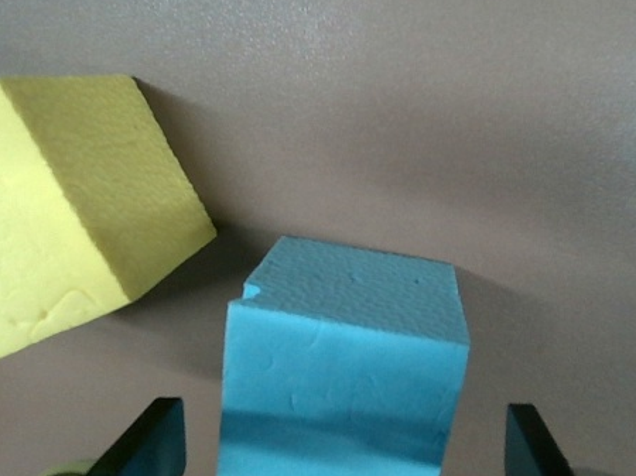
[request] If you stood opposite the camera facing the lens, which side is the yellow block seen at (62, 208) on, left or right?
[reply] right
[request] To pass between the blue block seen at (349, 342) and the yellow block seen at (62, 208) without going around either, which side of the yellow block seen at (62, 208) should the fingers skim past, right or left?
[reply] right
